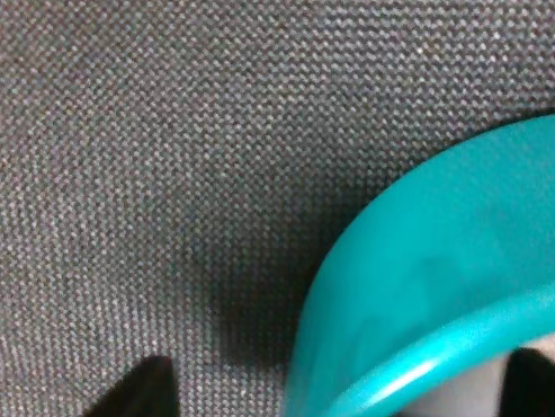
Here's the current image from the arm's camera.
Estimate the distance from the camera to the spot at column 328, row 246. In cm, please.

about 12.9 cm

Order the spot at column 207, row 396 and the spot at column 232, row 0 by distance to the camera: which is closest?

the spot at column 232, row 0

Can you tell how far the spot at column 227, row 249 is from the camera (cm)?

about 13.1 cm

How much distance lies between the spot at column 181, row 267 and the spot at column 186, row 165, point to point (cm)?

about 2.1 cm

what is distance of the spot at column 485, row 15 to the camera
In cm, please.

about 10.9 cm

